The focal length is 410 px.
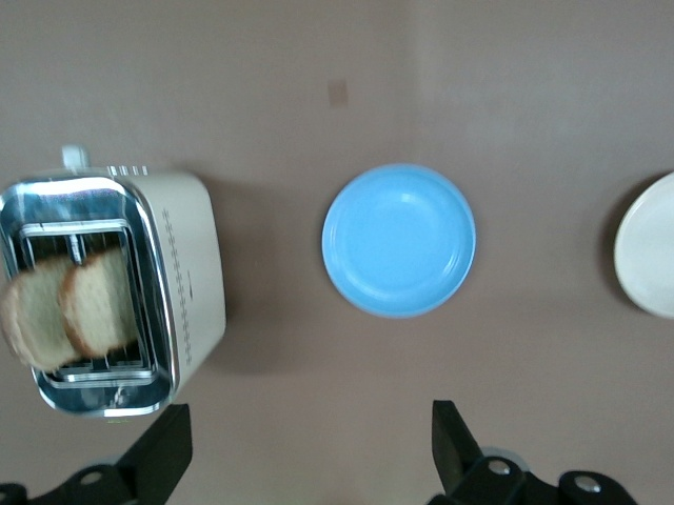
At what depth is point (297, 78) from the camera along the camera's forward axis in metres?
0.51

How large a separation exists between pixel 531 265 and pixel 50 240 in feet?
1.86

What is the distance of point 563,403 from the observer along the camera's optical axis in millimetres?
596

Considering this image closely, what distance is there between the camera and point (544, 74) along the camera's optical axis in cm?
50.2

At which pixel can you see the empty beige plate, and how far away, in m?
(653, 247), 0.529 m

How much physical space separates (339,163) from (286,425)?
39.7cm

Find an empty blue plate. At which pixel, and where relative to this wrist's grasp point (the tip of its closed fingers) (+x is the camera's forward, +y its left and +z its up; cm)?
(398, 240), offset (37.9, -8.8, 8.4)

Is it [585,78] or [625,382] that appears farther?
[625,382]

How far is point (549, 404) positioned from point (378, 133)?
1.521 feet

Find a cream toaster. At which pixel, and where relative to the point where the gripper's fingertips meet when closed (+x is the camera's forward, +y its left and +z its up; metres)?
(190, 274), offset (0.285, 0.155, 0.043)

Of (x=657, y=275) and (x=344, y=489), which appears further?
(x=344, y=489)

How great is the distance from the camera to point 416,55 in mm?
502

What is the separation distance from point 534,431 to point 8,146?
84.3 centimetres

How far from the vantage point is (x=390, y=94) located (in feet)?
1.68

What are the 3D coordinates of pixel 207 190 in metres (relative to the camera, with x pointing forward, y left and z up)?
(0.545, 0.177, 0.088)

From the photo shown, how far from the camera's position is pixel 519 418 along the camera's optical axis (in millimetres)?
604

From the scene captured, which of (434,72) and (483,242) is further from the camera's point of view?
(483,242)

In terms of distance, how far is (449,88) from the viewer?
0.51 m

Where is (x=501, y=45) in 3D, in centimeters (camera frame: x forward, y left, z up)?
(49.7, -19.8, 25.9)

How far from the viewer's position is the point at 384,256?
1.798 ft
